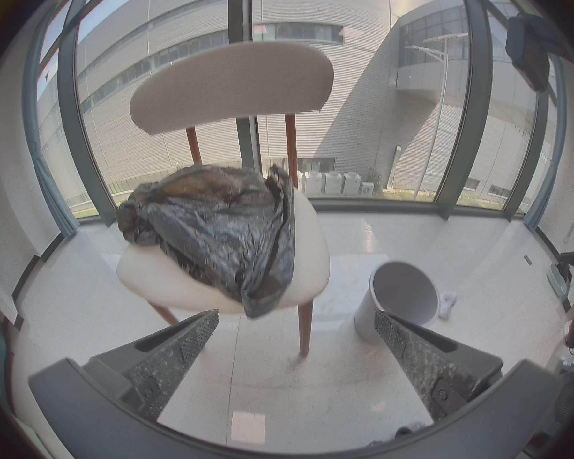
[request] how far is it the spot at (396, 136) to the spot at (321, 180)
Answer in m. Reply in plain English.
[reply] The estimated distance from the spot at (321, 180) to the spot at (396, 136) is 0.557 m.
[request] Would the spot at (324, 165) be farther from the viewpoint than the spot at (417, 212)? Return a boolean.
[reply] False
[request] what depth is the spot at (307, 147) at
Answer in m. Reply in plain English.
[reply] By my estimate, the spot at (307, 147) is 0.850 m from the camera.
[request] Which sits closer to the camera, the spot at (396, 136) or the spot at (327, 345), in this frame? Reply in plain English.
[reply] Between the spot at (396, 136) and the spot at (327, 345), the one more in the foreground is the spot at (327, 345).
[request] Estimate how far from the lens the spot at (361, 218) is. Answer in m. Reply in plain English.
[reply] The estimated depth of the spot at (361, 218) from the camera is 1.010 m.
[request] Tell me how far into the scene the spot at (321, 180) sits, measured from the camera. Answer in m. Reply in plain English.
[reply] The camera sees the spot at (321, 180) at a depth of 0.975 m.
